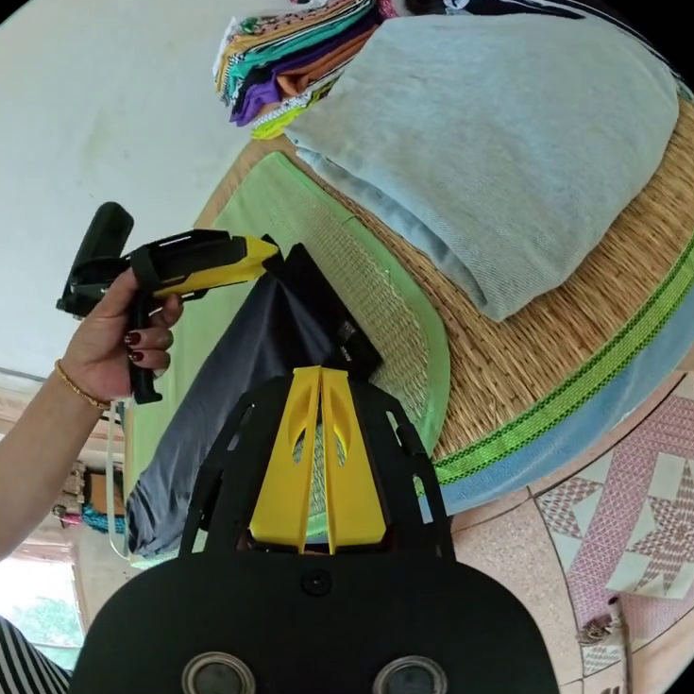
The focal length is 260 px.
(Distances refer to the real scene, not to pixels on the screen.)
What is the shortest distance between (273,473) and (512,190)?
200mm

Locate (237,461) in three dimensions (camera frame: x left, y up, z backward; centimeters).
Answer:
(3.2, -3.3, -6.9)

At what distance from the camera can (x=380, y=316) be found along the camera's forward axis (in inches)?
8.77

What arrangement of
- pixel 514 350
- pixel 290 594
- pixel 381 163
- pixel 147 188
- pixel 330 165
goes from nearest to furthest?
pixel 290 594
pixel 514 350
pixel 381 163
pixel 330 165
pixel 147 188

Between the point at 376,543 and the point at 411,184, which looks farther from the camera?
the point at 411,184

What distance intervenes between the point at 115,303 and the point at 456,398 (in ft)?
0.88

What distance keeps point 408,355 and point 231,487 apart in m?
0.16

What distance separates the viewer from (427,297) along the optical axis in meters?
0.20

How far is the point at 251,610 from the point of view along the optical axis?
31 millimetres

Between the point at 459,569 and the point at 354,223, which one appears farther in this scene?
the point at 354,223

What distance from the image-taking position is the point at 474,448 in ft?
0.51

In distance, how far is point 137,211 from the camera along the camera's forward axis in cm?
72.6

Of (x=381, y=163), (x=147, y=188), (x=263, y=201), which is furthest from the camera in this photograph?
(x=147, y=188)

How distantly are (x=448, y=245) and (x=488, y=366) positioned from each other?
0.08 metres

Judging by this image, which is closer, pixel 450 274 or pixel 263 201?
pixel 450 274

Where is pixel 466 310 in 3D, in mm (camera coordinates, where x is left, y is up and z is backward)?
(-85, 27, -181)

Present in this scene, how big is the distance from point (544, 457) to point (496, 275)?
123 mm

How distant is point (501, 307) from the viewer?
0.13 m

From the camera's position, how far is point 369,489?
6.7 centimetres

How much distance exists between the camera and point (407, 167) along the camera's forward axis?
197 mm

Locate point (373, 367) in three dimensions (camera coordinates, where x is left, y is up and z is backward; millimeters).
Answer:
(-21, -16, -213)

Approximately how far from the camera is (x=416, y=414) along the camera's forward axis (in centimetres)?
18.0

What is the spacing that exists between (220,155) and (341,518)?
1094 millimetres
